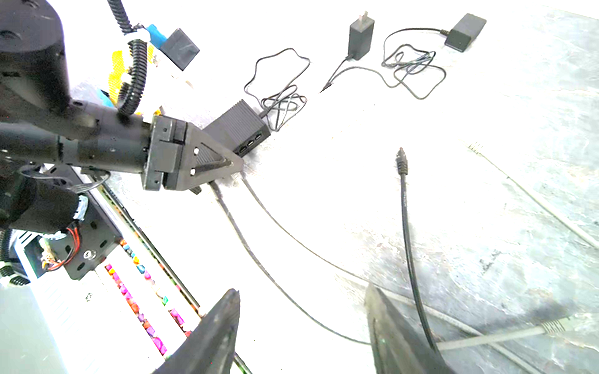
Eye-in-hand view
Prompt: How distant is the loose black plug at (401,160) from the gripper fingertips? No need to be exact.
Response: approx. 24cm

